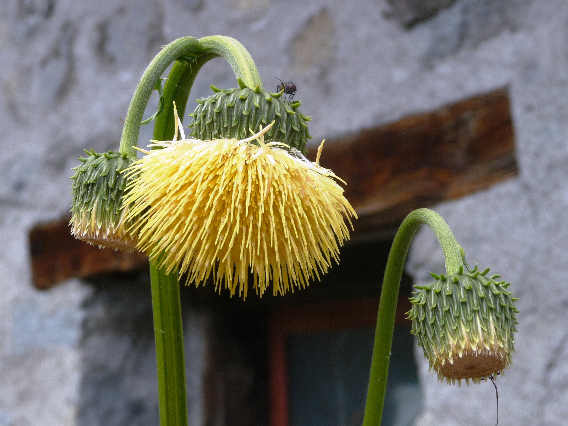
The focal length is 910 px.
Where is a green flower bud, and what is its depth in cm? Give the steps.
Location: (249, 116)
Edge pixels: (191, 113), (309, 120)
Size in the image = sqrt((309 - 191)^2 + (120 - 113)^2) = 118 px
Physical size ≈ 2.4 cm
Distance from the camera = focal length * physical size / size in the image = 910 * 2.4 / 118 = 18.5 cm
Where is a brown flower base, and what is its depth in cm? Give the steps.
Location: (472, 365)
Edge pixels: (438, 370), (506, 361)
Size in the image = sqrt((506 - 438)^2 + (370 - 361)^2) = 69 px
Physical size ≈ 1.5 cm
Distance from the camera = focal length * physical size / size in the image = 910 * 1.5 / 69 = 19.8 cm
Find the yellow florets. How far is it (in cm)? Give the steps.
Location: (238, 212)
Edge pixels: (129, 194), (348, 233)
Size in the image = sqrt((348 - 129)^2 + (233 - 194)^2) = 222 px
Physical size ≈ 4.3 cm
Distance from the camera = focal length * physical size / size in the image = 910 * 4.3 / 222 = 17.6 cm
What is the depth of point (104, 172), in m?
0.197
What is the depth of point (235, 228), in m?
0.170
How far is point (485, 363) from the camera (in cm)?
19.0
